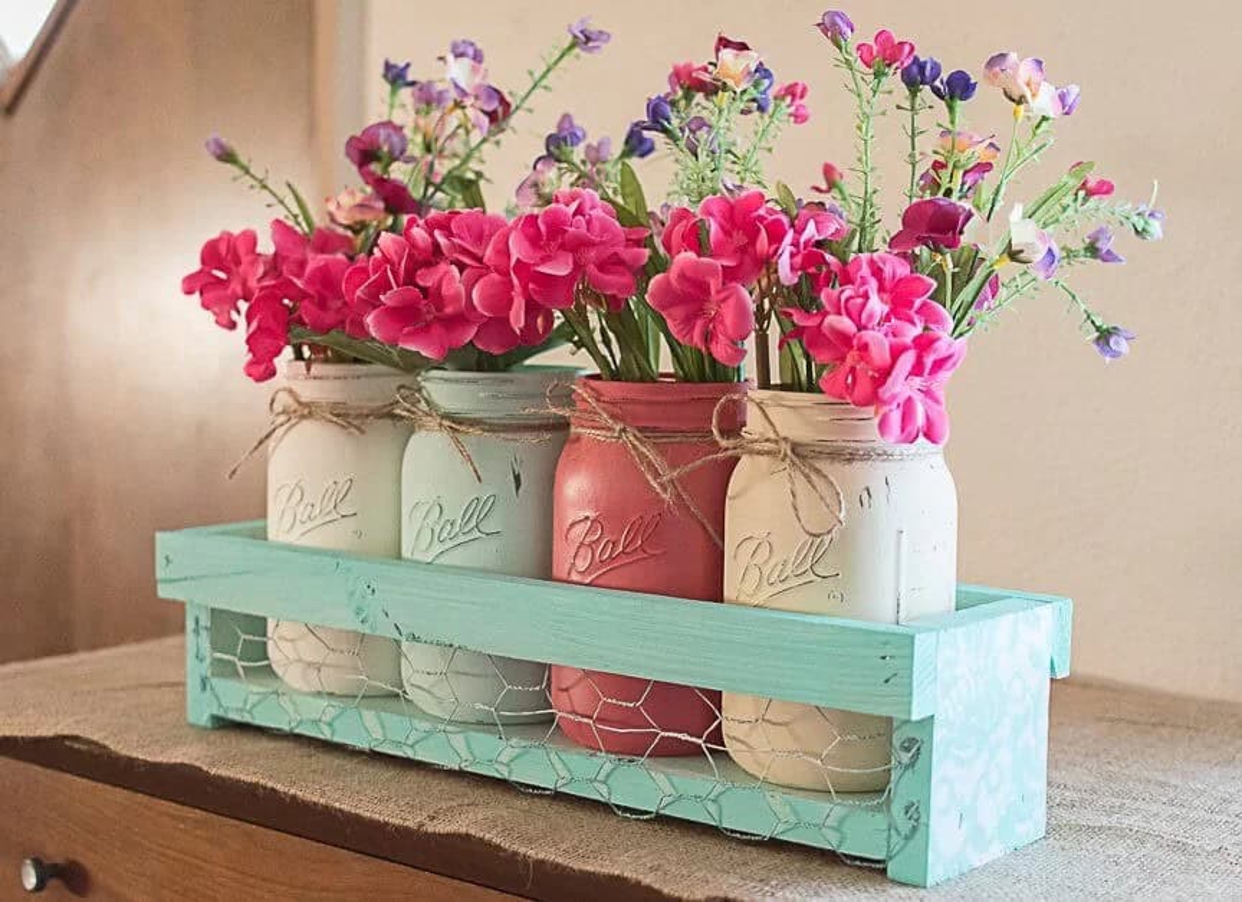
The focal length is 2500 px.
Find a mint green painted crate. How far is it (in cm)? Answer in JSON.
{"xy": [660, 638], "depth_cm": 111.9}
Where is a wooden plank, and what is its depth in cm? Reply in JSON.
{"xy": [559, 622], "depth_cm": 115.0}
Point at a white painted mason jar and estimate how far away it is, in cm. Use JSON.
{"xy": [831, 571], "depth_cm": 109.1}
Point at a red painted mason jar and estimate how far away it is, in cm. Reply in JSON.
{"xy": [640, 550], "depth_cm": 115.2}
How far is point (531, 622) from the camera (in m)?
1.16
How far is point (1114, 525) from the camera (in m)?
1.46
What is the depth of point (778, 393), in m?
1.10
